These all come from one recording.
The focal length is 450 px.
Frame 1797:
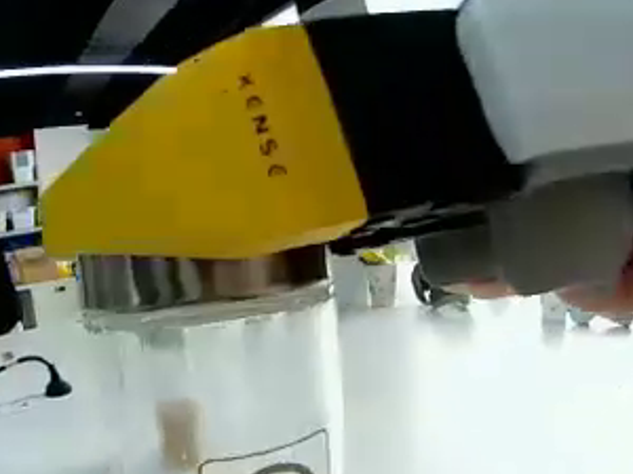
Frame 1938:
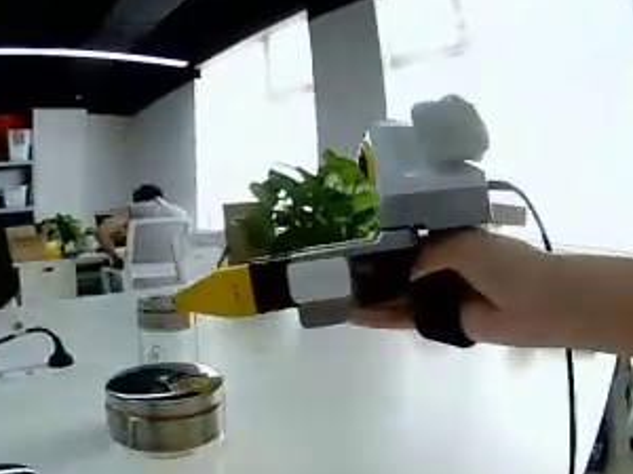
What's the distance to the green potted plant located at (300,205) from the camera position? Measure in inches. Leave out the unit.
39.5
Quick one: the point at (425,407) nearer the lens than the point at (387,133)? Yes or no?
No.
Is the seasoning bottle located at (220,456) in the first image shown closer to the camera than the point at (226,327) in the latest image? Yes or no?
Yes.
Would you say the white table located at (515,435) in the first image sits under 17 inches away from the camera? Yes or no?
Yes.
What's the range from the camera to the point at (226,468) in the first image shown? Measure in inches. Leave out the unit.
2.6
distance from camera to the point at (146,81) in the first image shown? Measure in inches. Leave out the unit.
179.4
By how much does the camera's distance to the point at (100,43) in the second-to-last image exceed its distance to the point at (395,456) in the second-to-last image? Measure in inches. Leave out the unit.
115.8
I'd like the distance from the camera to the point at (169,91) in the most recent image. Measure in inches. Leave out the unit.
182.5
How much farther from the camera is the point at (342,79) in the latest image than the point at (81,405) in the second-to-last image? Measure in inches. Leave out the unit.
99.7
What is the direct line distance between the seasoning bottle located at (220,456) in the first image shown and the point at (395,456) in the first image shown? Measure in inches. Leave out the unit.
11.8
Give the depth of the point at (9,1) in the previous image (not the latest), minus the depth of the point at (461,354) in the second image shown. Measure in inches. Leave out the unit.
65.6
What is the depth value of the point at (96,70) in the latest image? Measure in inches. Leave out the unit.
171.4
